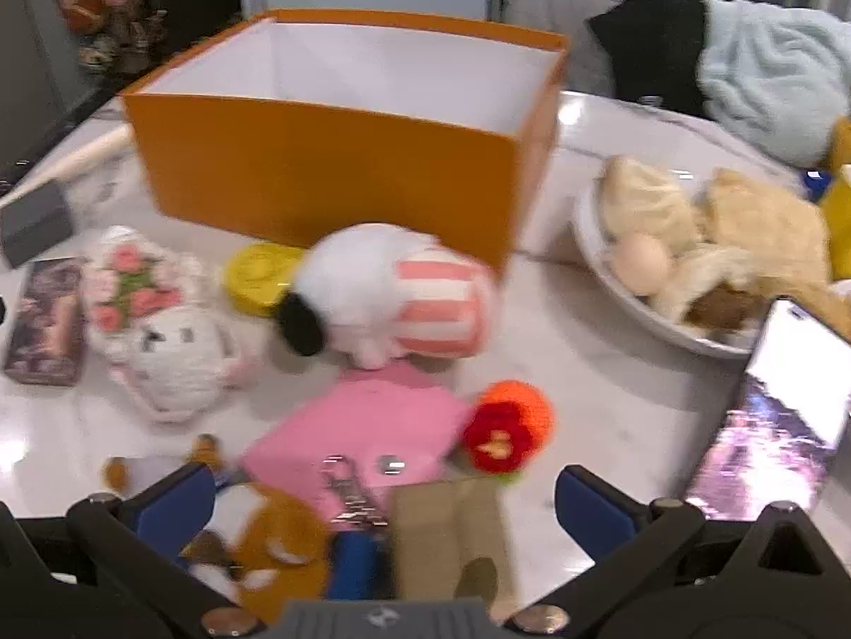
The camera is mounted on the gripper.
A gripper closing on the red knitted flower needs an opening of about 2.9 cm.
Straight-line distance, the phone at pixel (x=779, y=434) to the orange box at pixel (x=295, y=127): 32.2 cm.
